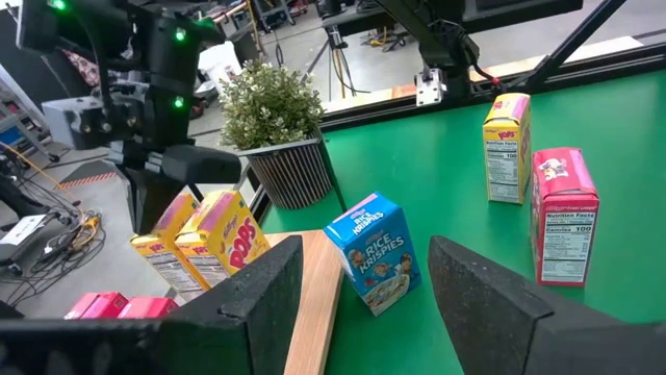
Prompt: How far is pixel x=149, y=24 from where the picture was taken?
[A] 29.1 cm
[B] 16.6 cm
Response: [A]

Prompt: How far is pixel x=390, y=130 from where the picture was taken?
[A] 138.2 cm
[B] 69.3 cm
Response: [B]

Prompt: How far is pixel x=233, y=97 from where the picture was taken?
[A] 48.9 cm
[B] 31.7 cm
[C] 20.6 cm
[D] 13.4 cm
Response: [A]

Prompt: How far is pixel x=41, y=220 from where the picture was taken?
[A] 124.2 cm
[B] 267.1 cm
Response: [B]

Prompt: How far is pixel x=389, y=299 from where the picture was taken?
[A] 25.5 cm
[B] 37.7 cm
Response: [B]

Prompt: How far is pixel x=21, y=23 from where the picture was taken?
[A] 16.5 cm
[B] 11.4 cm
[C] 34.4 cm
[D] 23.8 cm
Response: [D]

